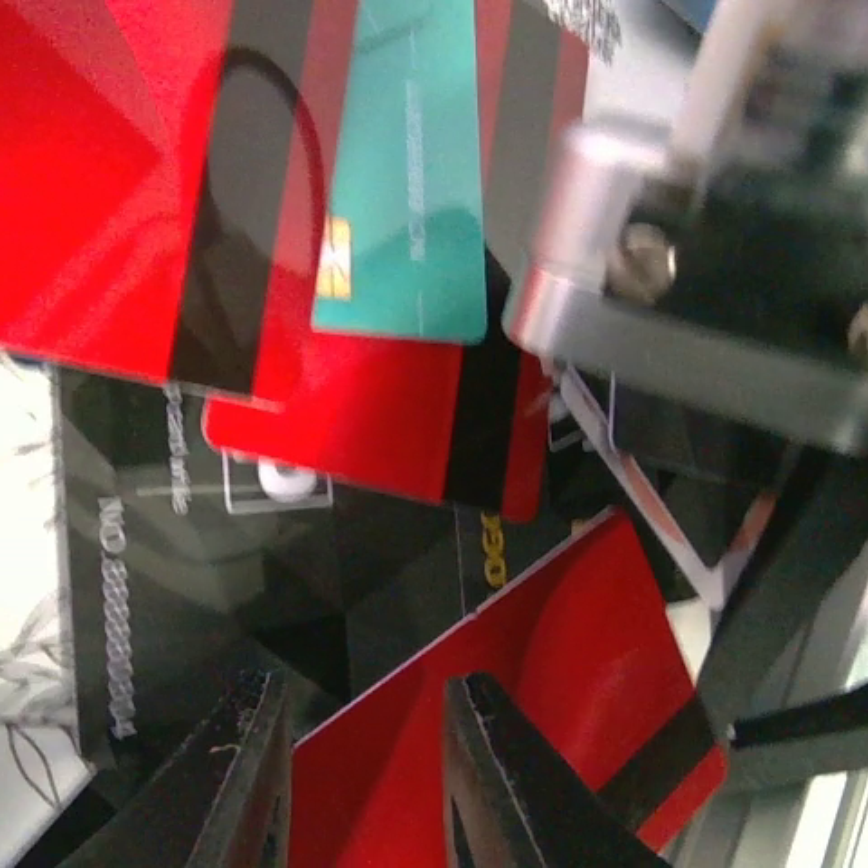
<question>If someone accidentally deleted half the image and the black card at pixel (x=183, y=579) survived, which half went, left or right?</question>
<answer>Right.</answer>
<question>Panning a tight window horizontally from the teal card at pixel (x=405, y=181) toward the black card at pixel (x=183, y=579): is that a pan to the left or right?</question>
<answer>Left.</answer>
